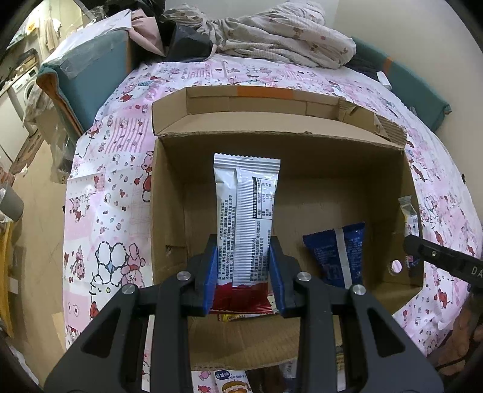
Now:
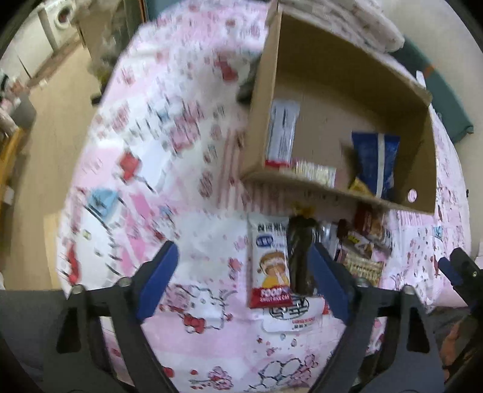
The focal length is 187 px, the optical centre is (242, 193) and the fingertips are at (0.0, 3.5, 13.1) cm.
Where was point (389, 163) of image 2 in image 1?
[355, 257]
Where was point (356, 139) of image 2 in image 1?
[310, 242]
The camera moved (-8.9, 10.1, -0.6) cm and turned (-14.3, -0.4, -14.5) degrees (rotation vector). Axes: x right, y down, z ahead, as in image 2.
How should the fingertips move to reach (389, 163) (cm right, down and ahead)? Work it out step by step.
Same point in image 1: (355, 257)
Lens distortion: too large to triangulate
Estimated depth ≈ 19.6 cm
Right of the camera ≈ 20.3 cm
Down from the camera ≈ -4.2 cm
Offset = (right, down, depth) - fingertips = (20.3, -4.2, 19.6) - (0.0, 3.5, 13.1) = (20.3, -7.7, 6.5) cm
Between the fingers? no
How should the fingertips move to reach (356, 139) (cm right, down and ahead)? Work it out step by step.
Same point in image 1: (310, 242)
Lens distortion: too large to triangulate
Estimated depth ≈ 21.9 cm
Right of the camera ≈ 16.1 cm
Down from the camera ≈ -7.7 cm
Offset = (right, down, depth) - fingertips = (16.1, -7.7, 21.9) - (0.0, 3.5, 13.1) = (16.1, -11.2, 8.8) cm
Between the fingers? no
